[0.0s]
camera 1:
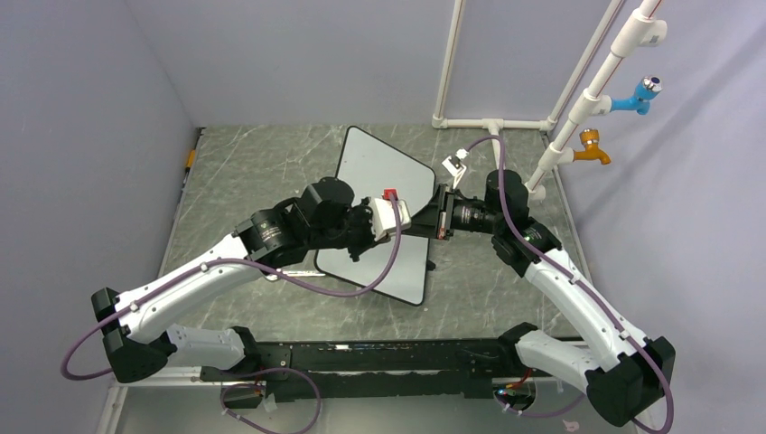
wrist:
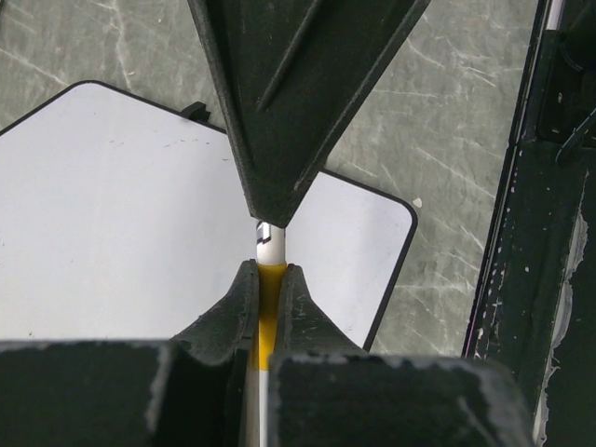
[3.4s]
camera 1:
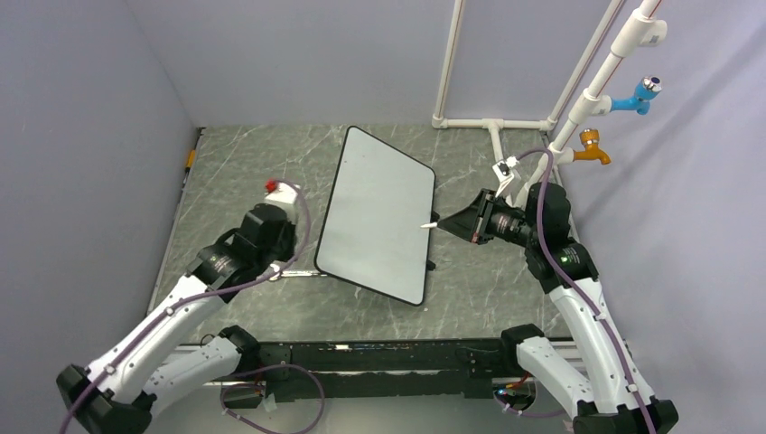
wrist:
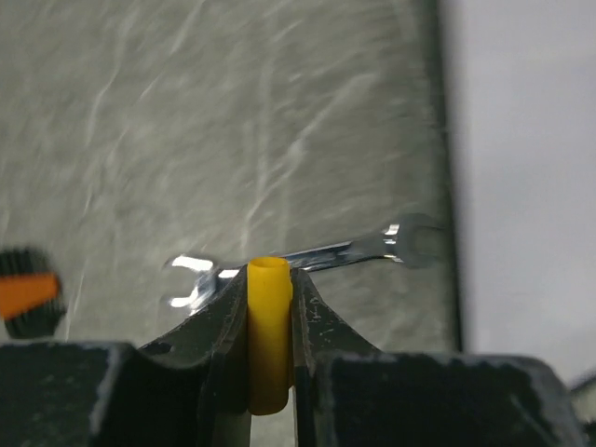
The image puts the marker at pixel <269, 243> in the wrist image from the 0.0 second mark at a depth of 12.8 centimetres.
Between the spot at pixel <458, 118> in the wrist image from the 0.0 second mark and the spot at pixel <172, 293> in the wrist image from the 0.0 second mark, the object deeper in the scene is the spot at pixel <458, 118> in the wrist image from the 0.0 second mark.
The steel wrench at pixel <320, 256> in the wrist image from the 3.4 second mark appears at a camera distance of 32.2 centimetres.
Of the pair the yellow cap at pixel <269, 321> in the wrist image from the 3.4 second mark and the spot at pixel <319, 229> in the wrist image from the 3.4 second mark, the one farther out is the spot at pixel <319, 229> in the wrist image from the 3.4 second mark.
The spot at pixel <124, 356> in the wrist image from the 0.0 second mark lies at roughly 3.5 centimetres from the camera.
